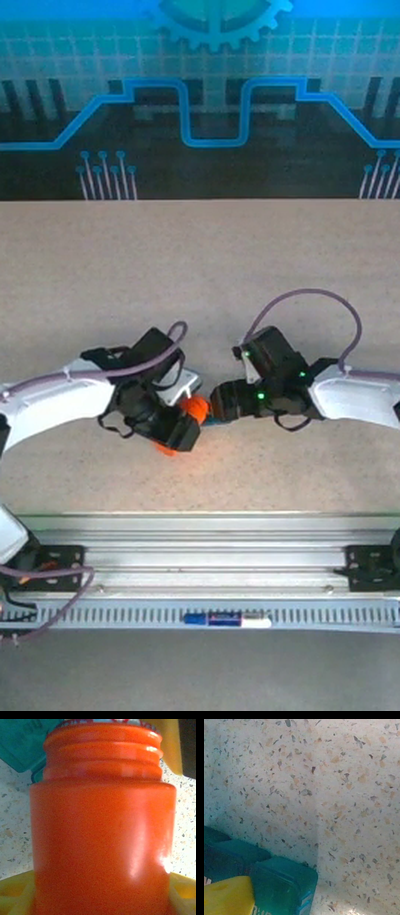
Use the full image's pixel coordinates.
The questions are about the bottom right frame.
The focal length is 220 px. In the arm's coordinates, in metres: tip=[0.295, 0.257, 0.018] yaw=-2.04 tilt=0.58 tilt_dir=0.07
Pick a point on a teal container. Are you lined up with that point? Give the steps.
Teal container: pixel (275, 892)
Going straight down, the gripper lands at: (345, 878)
Gap right in the picture ≈ -0.025 m
Gap up in the picture ≈ -0.001 m
Picture right, in the arm's axes = (cos(yaw), sin(yaw)) = (cos(-2.04), sin(-2.04)) = (-0.452, -0.892)
Picture up, in the arm's axes = (-sin(yaw), cos(yaw)) = (0.892, -0.452)
Move = gap right × picture right + gap up × picture up = -0.025 × (-0.452, -0.892) + (-0.001) × (0.892, -0.452) = (0.010, 0.023) m
Target = tip + move = (0.295, 0.257) + (0.010, 0.023) = (0.305, 0.280) m
Length of the move = √(0.010² + 0.023²) = 0.025 m
Lined up (within 0.02 m)? 0.025 ≥ 0.02, so no
